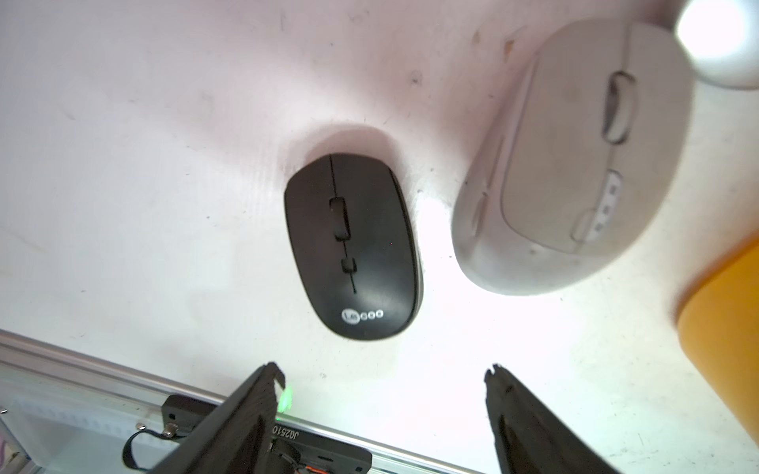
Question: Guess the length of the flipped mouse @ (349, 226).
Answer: 88 mm

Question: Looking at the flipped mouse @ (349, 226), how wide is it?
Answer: 55 mm

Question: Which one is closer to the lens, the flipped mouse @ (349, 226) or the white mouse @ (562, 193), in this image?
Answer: The white mouse

